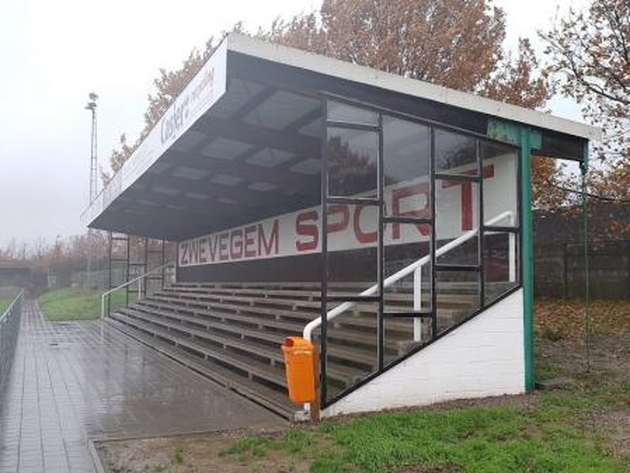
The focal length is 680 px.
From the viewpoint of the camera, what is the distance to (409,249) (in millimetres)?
7893

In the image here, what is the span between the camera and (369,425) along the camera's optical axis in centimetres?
640

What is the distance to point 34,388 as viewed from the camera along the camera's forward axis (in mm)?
9356

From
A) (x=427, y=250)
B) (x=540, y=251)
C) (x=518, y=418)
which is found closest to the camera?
(x=518, y=418)

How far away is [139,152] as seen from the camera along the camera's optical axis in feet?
38.4

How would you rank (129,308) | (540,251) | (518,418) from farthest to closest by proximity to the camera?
1. (129,308)
2. (540,251)
3. (518,418)

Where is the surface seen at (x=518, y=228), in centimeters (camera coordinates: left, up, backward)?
(-252, 10, -841)

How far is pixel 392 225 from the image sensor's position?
7738 millimetres

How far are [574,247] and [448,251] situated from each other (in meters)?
10.8

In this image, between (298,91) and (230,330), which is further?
(230,330)

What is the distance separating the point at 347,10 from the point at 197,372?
12187 millimetres

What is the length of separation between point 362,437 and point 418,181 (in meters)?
3.26

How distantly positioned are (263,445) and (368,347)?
89.1 inches

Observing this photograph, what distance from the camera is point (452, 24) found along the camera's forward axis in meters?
18.3

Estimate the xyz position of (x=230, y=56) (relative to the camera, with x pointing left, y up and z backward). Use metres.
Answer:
(0.85, 1.81, -6.87)

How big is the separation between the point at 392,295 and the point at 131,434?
3.10 m

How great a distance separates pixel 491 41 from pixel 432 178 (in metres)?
12.1

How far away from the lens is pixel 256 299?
43.5ft

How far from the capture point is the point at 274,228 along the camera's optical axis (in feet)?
51.9

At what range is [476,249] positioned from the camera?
8217 millimetres

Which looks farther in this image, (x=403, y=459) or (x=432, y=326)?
(x=432, y=326)

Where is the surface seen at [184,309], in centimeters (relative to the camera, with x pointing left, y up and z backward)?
(324, -181, -1694)

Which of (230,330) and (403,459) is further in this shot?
(230,330)
